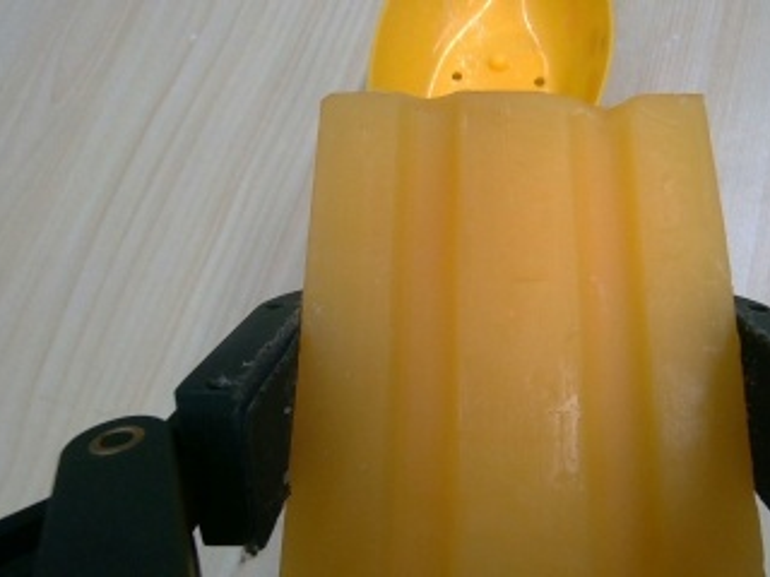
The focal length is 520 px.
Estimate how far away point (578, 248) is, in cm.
8.1
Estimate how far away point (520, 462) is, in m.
0.074
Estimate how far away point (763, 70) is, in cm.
22.1
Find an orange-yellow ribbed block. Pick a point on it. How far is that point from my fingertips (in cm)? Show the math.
Where the fingertips would meet: at (509, 318), depth: about 11.2 cm
Orange-yellow ribbed block: at (520, 443), depth: about 7.5 cm
Forward = object depth - fingertip depth = 7.5 - 11.2 = -3.7 cm
Right of the fingertips: about -0.2 cm
Down from the fingertips: about 1.6 cm
Distance = sqrt(forward^2 + right^2 + down^2) = sqrt((-3.7)^2 + (-0.2)^2 + 1.6^2) = 4.0 cm
